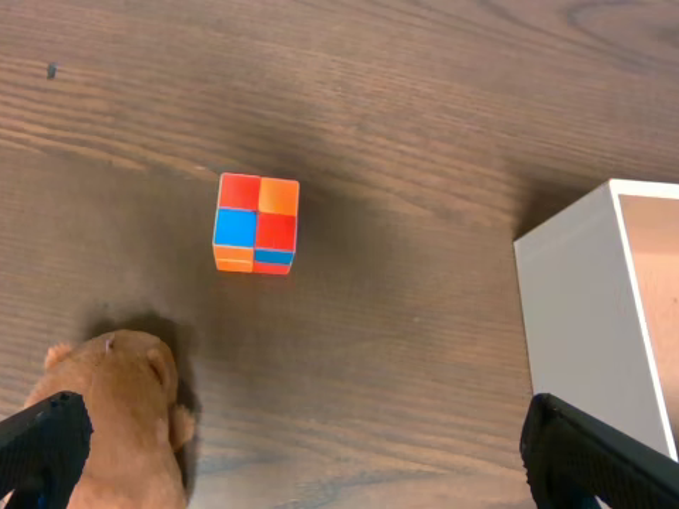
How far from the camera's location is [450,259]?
0.35m

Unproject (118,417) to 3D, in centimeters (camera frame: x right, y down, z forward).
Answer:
(-10.2, 7.5, 20.3)

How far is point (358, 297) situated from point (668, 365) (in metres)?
0.24

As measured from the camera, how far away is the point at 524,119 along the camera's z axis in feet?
1.36

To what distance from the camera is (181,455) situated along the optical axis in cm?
27.1

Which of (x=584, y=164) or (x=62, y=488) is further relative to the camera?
(x=584, y=164)

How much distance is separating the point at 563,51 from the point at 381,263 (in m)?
0.29

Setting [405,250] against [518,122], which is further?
[518,122]

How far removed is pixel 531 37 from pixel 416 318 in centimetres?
30.5

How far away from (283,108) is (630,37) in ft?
1.19

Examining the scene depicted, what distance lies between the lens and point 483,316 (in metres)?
0.34

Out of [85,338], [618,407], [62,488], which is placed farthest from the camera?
[85,338]

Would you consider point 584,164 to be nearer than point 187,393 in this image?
No

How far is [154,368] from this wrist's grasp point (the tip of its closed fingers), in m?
0.17

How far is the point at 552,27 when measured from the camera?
46.0cm

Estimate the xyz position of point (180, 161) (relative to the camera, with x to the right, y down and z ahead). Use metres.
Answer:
(-0.119, -0.069, 0.335)

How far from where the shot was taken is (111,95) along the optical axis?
0.34 m

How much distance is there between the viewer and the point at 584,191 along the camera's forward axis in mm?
401

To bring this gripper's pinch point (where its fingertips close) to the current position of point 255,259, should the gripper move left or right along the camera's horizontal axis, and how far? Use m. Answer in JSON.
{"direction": "left", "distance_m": 0.045}

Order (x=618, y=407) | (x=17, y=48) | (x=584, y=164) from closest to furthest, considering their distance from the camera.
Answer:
(x=618, y=407)
(x=17, y=48)
(x=584, y=164)

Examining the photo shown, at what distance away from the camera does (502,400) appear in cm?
32.6

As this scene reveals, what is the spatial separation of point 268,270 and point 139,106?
0.17 metres

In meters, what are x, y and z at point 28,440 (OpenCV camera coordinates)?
(-0.053, 0.032, 0.074)

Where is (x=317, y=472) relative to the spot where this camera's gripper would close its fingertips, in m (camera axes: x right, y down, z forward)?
(-0.005, 0.102, 0.190)

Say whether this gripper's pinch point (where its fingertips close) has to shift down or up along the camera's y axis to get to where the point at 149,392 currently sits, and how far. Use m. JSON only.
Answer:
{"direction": "down", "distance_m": 0.035}

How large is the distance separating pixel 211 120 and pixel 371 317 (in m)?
0.19

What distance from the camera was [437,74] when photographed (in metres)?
0.41
